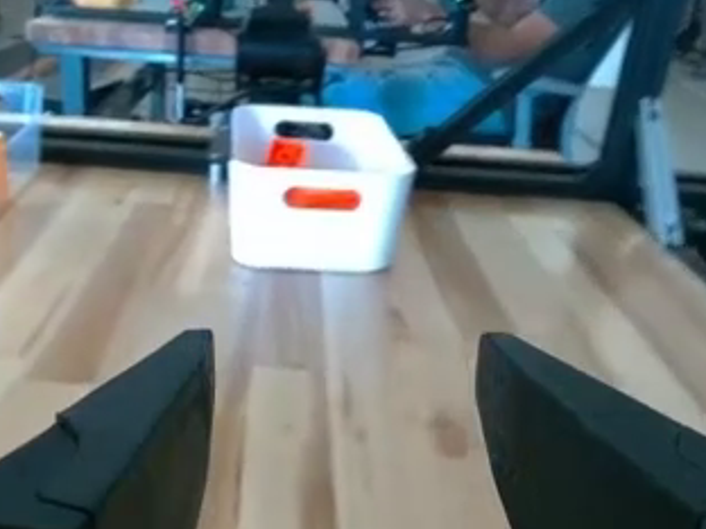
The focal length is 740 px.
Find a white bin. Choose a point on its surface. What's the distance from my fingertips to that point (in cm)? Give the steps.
Where the fingertips would meet: at (360, 370), depth ~ 11.0 cm
White bin: at (315, 213), depth ~ 54.6 cm
Ahead = object depth - fingertip depth = 54.6 - 11.0 = 43.6 cm
Right of the fingertips ~ 0.7 cm
Down from the fingertips ~ -4.0 cm
Total distance = sqrt(ahead**2 + right**2 + down**2) = sqrt(43.6**2 + 0.7**2 + (-4.0)**2) = 43.8 cm
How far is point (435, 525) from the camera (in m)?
0.333
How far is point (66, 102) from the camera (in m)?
1.826
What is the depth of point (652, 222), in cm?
69.8
